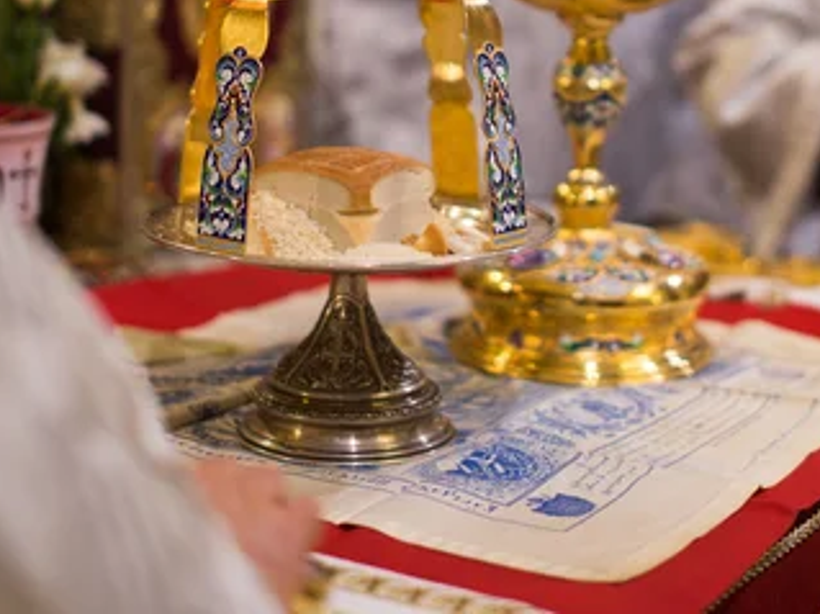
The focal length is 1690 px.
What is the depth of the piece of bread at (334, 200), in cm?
131.5
